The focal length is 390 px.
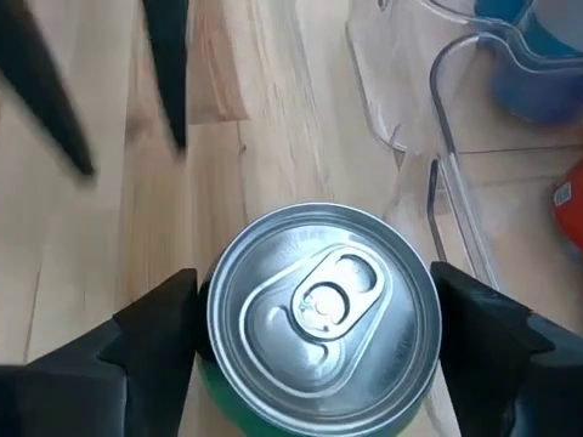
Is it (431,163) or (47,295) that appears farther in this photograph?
(431,163)

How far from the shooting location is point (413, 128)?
26.4 centimetres

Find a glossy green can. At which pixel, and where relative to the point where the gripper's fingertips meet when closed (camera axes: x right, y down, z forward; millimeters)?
(320, 318), offset (4, 4, -18)

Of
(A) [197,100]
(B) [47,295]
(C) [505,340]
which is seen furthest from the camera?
(A) [197,100]

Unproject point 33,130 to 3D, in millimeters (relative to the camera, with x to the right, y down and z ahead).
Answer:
(-172, -59, 248)

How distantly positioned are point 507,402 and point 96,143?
0.836 ft

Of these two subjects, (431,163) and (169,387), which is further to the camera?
(431,163)

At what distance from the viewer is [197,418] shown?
0.185 metres

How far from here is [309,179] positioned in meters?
0.244

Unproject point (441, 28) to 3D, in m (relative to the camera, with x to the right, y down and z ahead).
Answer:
(0.112, -0.143, 0.304)

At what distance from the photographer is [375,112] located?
0.878ft

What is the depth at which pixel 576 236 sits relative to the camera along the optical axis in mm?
228

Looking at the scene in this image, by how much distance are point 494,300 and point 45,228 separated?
0.232m

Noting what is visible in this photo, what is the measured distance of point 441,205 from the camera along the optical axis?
0.789 feet

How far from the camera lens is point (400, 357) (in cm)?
9.0

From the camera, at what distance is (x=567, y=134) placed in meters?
0.267

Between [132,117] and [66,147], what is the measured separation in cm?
16.4

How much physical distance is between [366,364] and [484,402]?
2.4cm
